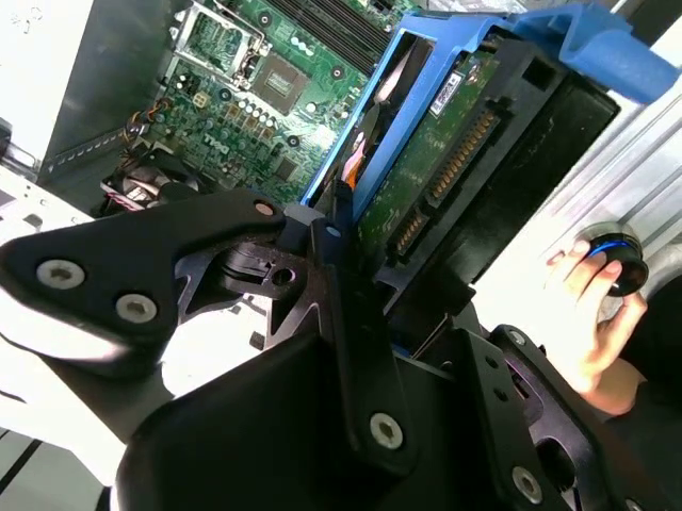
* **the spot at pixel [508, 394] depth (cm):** 9
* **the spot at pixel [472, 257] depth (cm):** 11
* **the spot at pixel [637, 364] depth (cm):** 71
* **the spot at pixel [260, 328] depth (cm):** 38
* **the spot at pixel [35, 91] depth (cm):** 26
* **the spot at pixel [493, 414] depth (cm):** 8
